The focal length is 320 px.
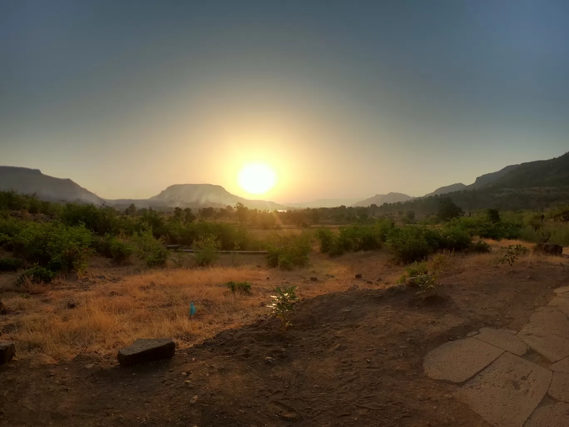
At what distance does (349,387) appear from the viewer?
3582 mm

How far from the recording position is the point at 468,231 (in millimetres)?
16812

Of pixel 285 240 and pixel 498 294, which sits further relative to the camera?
pixel 285 240

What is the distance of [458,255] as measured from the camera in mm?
13953

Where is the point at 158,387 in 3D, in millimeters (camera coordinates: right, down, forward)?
(-1400, 1937, 3576)

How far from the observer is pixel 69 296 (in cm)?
930

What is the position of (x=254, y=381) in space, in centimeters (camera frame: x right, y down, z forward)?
(-35, 196, 376)

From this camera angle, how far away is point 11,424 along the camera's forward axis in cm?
299

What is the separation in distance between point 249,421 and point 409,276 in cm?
684

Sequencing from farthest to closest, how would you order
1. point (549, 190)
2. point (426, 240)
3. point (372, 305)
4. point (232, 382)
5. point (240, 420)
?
1. point (549, 190)
2. point (426, 240)
3. point (372, 305)
4. point (232, 382)
5. point (240, 420)

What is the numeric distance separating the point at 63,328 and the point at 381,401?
19.1ft

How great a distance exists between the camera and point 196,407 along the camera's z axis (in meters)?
3.23

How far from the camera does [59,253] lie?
39.8 feet

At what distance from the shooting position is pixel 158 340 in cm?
438

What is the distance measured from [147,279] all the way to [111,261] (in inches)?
217

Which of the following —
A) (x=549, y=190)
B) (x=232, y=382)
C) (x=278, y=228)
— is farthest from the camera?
(x=549, y=190)

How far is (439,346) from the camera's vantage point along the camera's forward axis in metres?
4.37

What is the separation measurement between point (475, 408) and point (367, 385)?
3.42 feet

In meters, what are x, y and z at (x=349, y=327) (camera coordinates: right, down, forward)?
(1.04, 1.83, 5.18)

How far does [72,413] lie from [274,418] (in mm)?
1992

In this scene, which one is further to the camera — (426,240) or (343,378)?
(426,240)

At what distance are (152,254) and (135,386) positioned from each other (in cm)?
1251
